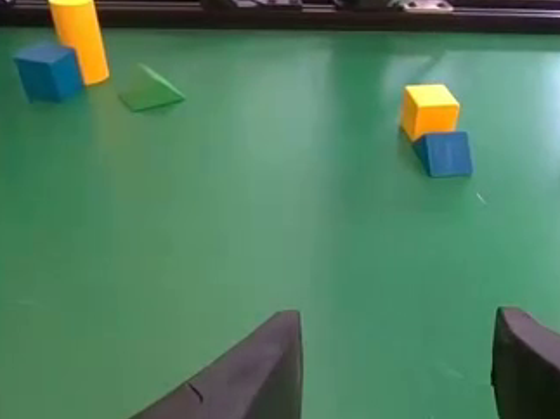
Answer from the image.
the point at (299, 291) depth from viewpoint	10.9in
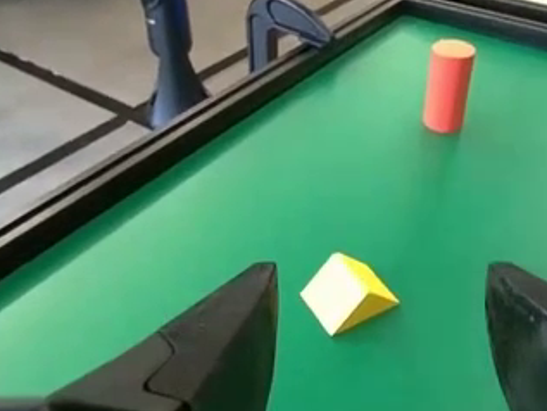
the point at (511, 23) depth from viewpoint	19.8in
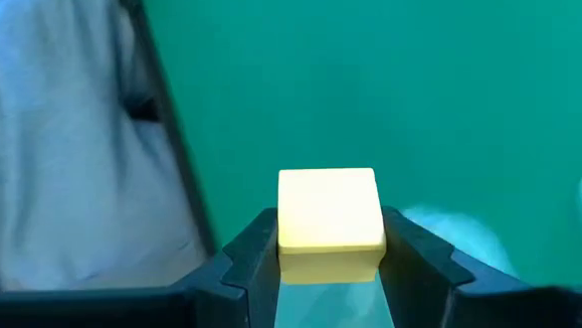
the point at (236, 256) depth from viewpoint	2.8in
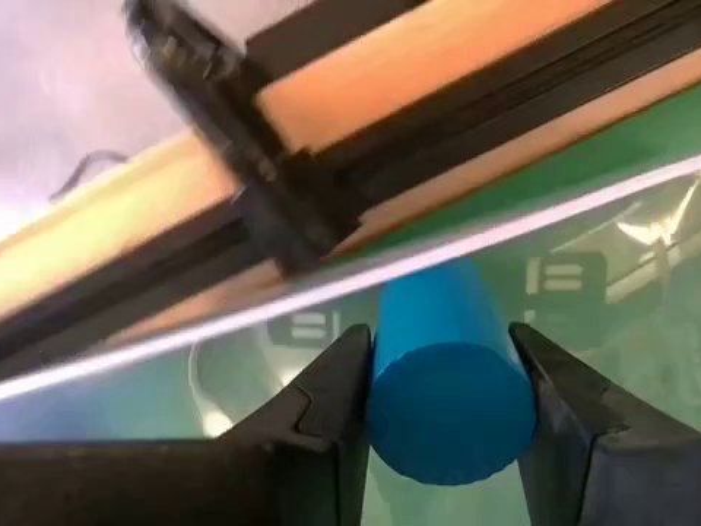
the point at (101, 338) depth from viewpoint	6.2in
